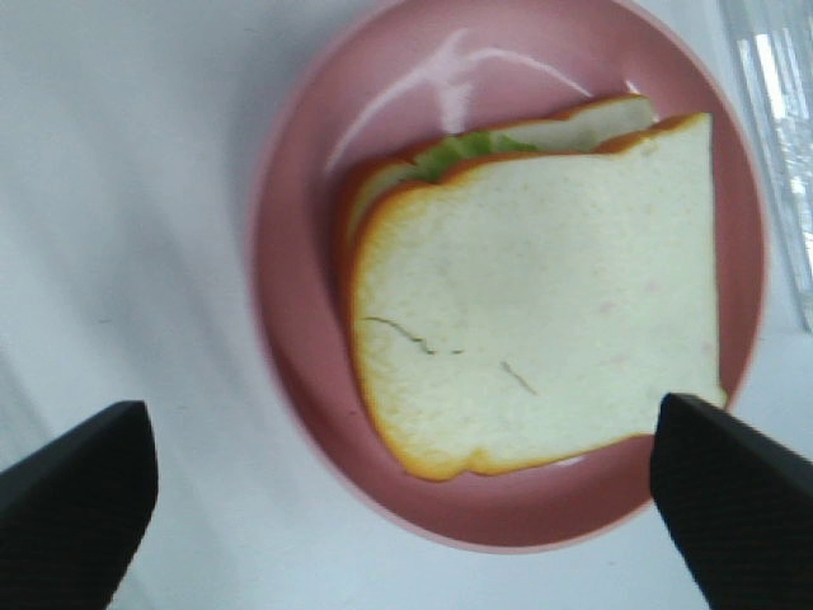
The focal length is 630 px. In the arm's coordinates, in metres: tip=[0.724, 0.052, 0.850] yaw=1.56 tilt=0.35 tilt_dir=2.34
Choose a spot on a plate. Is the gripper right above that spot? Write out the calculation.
Plate: at (422, 70)
Going straight down, the gripper lands at: (319, 326)
Gap right in the picture ≈ 0.039 m
Gap up in the picture ≈ 0.094 m
Picture right, in the arm's axes = (cos(yaw), sin(yaw)) = (cos(1.56), sin(1.56)) = (0.011, 1.000)
Picture up, in the arm's axes = (-sin(yaw), cos(yaw)) = (-1.000, 0.011)
Move = gap right · picture right + gap up · picture up = 0.039 · (0.011, 1.000) + 0.094 · (-1.000, 0.011) = (-0.094, 0.040) m
Goal = tip + move = (0.724, 0.052) + (-0.094, 0.040) = (0.630, 0.092) m
Distance to move = √((-0.094)² + 0.040²) = 0.102 m
Lined up (within 0.02 m)? 0.102 ≥ 0.02, so no
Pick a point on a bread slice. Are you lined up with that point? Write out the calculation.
Bread slice: at (531, 292)
Going straight down, the gripper lands at: (319, 326)
Gap right in the picture ≈ 0.068 m
Gap up in the picture ≈ 0.016 m
Picture right, in the arm's axes = (cos(yaw), sin(yaw)) = (cos(1.56), sin(1.56)) = (0.011, 1.000)
Picture up, in the arm's axes = (-sin(yaw), cos(yaw)) = (-1.000, 0.011)
Move = gap right · picture right + gap up · picture up = 0.068 · (0.011, 1.000) + 0.016 · (-1.000, 0.011) = (-0.015, 0.068) m
Goal = tip + move = (0.724, 0.052) + (-0.015, 0.068) = (0.709, 0.120) m
Distance to move = √((-0.015)² + 0.068²) = 0.070 m
Lined up (within 0.02 m)? 0.070 ≥ 0.02, so no
